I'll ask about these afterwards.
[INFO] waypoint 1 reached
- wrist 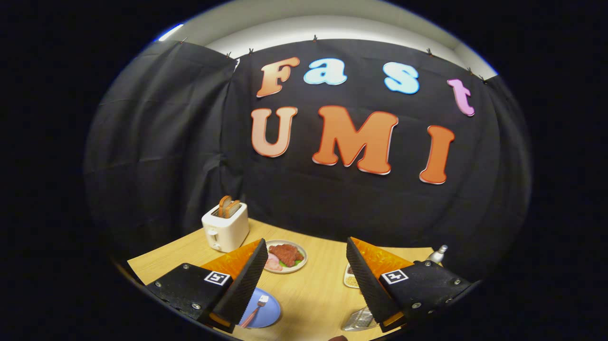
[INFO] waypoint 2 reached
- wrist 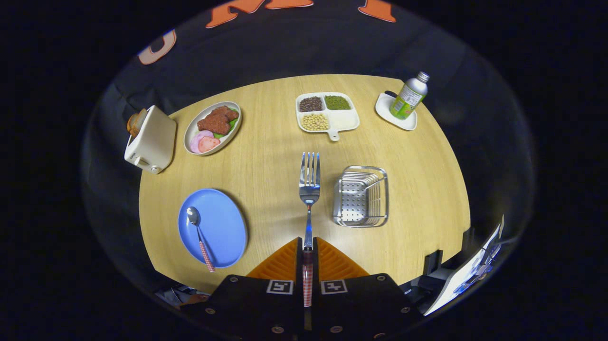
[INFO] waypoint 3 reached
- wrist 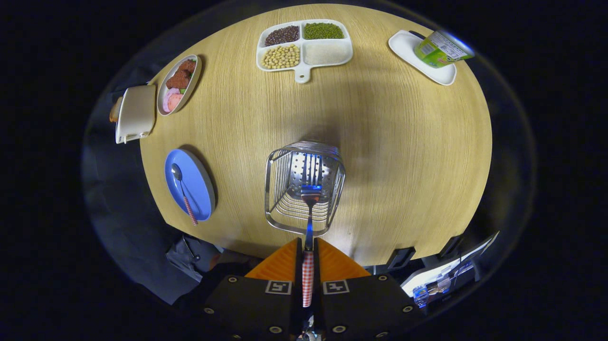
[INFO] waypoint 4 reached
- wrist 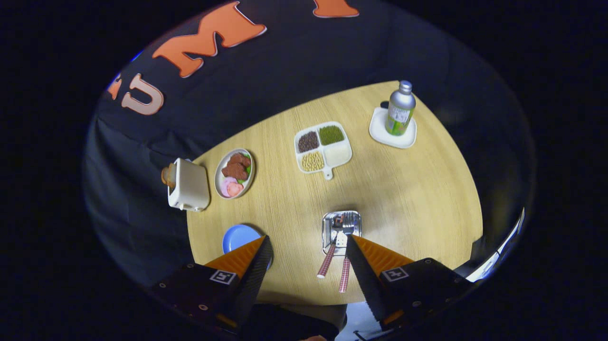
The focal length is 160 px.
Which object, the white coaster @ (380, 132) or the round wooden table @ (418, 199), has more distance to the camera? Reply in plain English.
Between the white coaster @ (380, 132) and the round wooden table @ (418, 199), the object deeper in the scene is the white coaster.
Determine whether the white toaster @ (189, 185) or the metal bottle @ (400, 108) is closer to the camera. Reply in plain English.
The nearer to the camera, of the white toaster @ (189, 185) and the metal bottle @ (400, 108), is the metal bottle.
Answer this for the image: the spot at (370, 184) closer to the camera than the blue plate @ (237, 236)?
Yes.
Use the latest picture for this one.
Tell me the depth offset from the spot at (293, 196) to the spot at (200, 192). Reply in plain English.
The distance from the camera to the spot at (200, 192) minus the distance to the spot at (293, 196) comes out to 0.093 metres.
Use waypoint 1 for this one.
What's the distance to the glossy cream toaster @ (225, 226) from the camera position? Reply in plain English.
The depth of the glossy cream toaster @ (225, 226) is 0.454 metres.
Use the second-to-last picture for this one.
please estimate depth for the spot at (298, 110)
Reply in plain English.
The camera is separated from the spot at (298, 110) by 0.222 metres.
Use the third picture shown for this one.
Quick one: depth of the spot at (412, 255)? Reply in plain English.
The spot at (412, 255) has a depth from the camera of 0.274 metres.
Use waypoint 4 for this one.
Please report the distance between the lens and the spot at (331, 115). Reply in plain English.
The spot at (331, 115) appears at a camera distance of 0.488 metres.
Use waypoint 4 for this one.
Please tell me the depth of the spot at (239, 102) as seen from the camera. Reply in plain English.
The camera's distance to the spot at (239, 102) comes out to 0.560 metres.
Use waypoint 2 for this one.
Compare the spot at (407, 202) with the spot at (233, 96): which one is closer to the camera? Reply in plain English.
Comparing the spot at (407, 202) with the spot at (233, 96), the nearer to the camera is the spot at (407, 202).
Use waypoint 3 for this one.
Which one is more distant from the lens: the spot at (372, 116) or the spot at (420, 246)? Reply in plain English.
Between the spot at (372, 116) and the spot at (420, 246), the greater distance from the camera belongs to the spot at (420, 246).
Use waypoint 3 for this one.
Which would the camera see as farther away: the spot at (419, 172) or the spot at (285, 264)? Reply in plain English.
Comparing how far the spot at (419, 172) and the spot at (285, 264) are from the camera, the farther is the spot at (419, 172).
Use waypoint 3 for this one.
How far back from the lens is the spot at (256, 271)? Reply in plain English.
The distance between the lens and the spot at (256, 271) is 0.080 metres.
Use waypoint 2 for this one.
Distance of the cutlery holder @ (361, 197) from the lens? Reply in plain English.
The cutlery holder @ (361, 197) is at a depth of 0.304 metres.
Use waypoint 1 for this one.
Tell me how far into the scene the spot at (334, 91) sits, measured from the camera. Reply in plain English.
Looking through the camera, the spot at (334, 91) is about 0.644 metres away.
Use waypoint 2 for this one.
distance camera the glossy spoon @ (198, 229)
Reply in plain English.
The depth of the glossy spoon @ (198, 229) is 0.298 metres.
